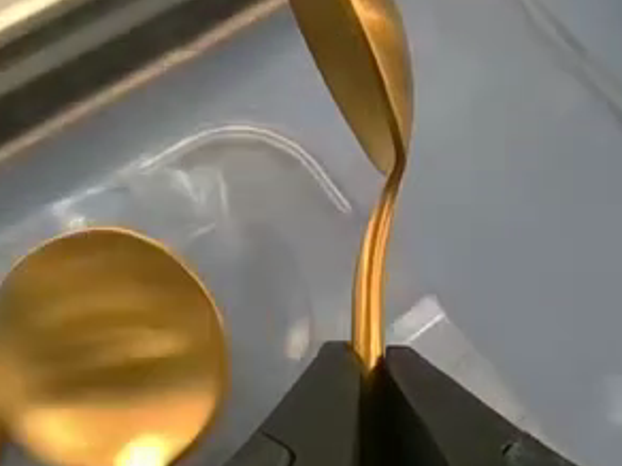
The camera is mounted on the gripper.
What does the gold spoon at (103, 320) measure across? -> Probably around 5.0 centimeters.
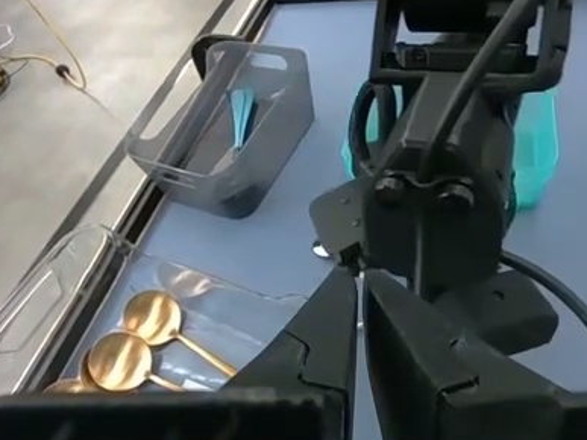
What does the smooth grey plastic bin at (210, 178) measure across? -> Probably around 21.7 centimeters.
